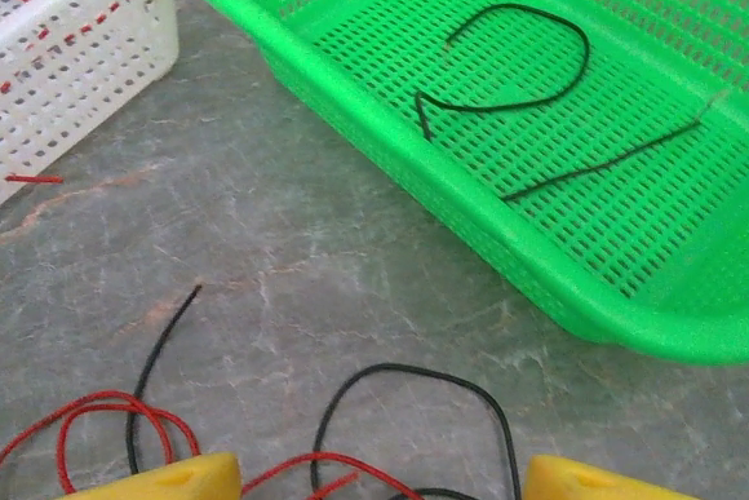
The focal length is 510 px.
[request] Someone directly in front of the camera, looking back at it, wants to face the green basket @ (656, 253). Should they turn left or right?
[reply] left
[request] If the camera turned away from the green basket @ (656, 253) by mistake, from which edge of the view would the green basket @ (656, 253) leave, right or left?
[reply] right
